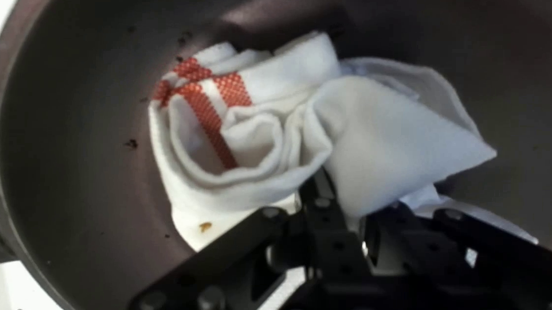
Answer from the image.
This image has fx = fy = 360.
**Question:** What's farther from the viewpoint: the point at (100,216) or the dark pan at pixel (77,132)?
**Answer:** the point at (100,216)

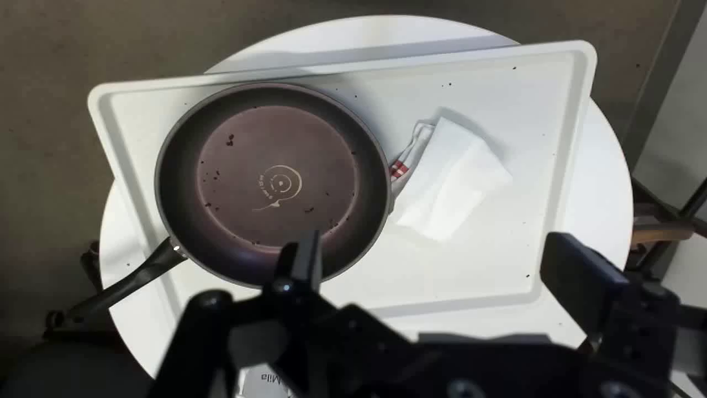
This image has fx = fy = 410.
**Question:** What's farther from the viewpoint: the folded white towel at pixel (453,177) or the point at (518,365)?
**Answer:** the folded white towel at pixel (453,177)

